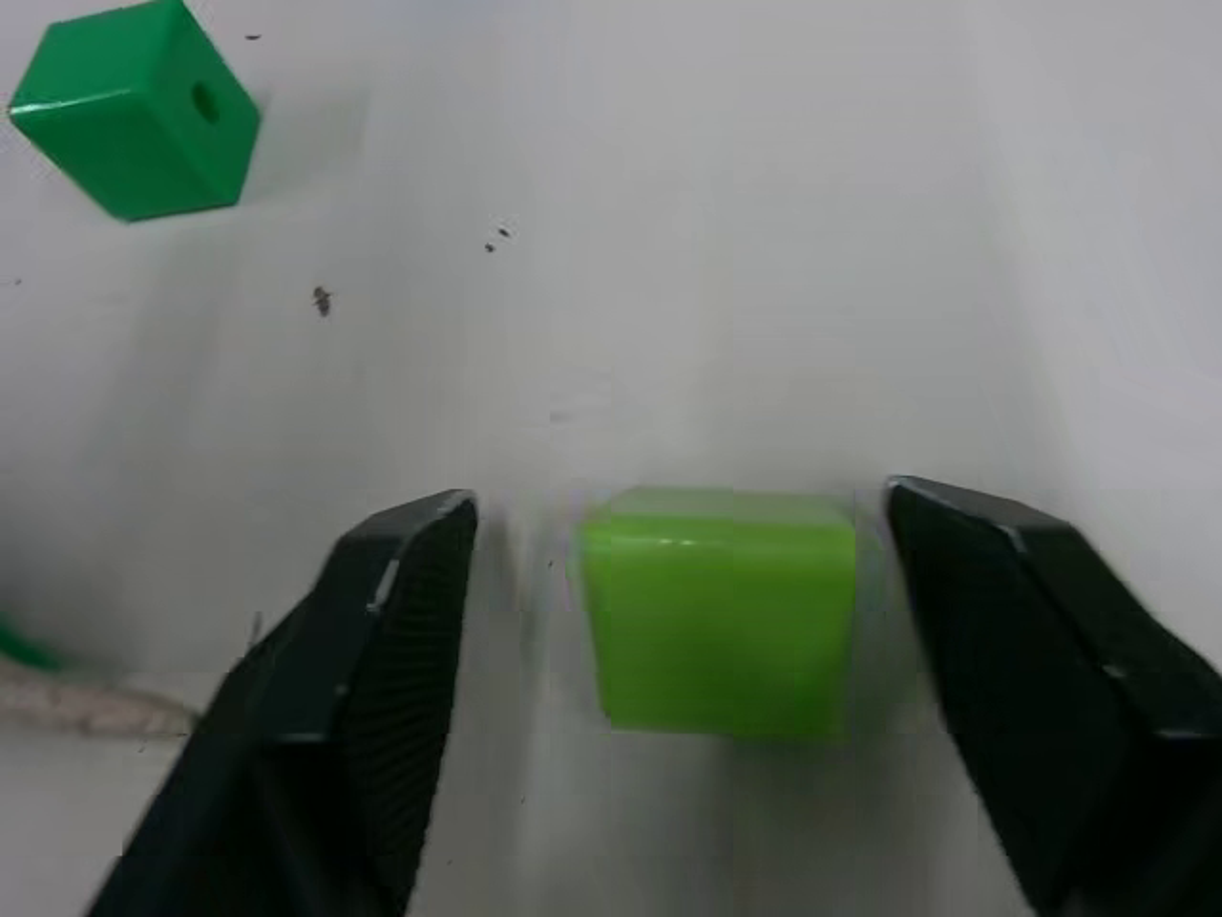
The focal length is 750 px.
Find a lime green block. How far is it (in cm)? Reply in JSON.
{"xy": [718, 591], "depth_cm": 8.3}
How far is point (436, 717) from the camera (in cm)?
8.9
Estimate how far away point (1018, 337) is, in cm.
11.2
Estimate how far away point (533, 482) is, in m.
0.114
